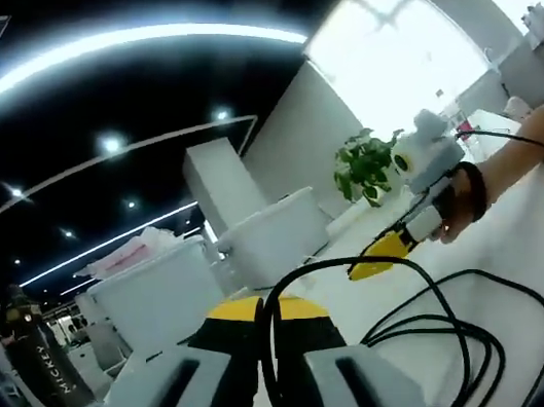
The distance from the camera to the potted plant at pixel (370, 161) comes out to 0.8m.
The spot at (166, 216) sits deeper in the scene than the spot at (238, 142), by 0.7m.
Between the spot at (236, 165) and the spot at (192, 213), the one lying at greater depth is the spot at (192, 213).
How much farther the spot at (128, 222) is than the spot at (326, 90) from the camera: 1.5m.
